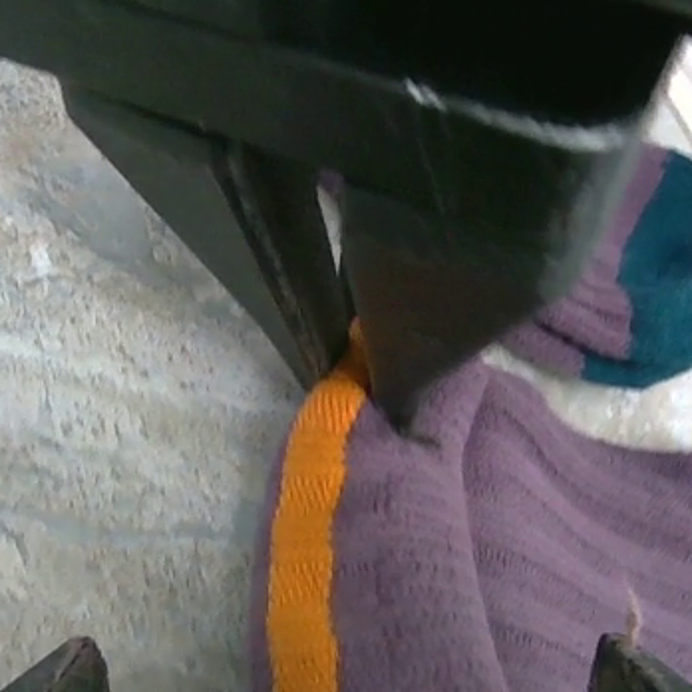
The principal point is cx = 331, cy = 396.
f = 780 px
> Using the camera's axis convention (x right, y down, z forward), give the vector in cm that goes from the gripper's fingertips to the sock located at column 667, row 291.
7.3, -5.8, 7.9
